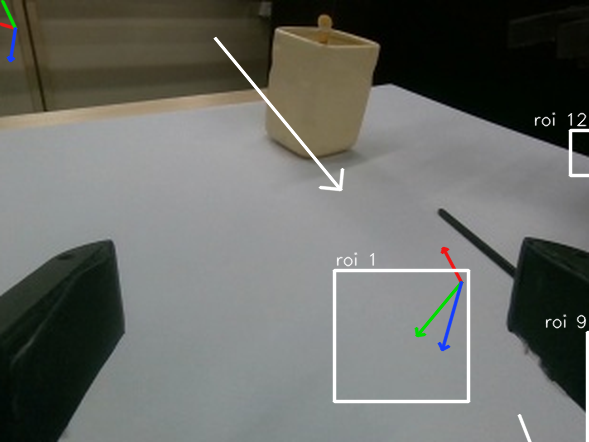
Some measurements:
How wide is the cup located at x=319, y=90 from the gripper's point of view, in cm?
10.0
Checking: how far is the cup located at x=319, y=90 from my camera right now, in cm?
37.2
